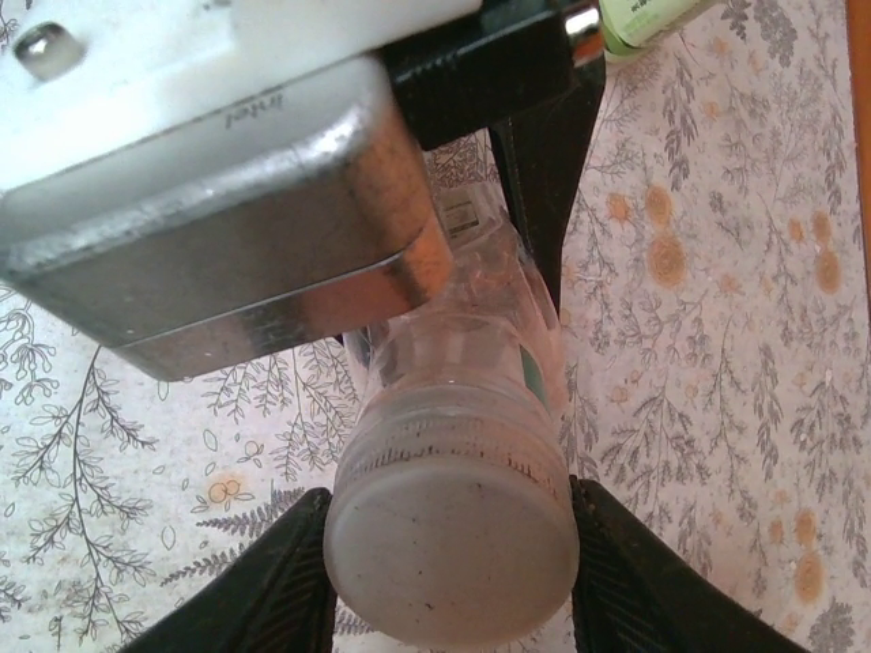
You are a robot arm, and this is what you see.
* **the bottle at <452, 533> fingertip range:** 16mm
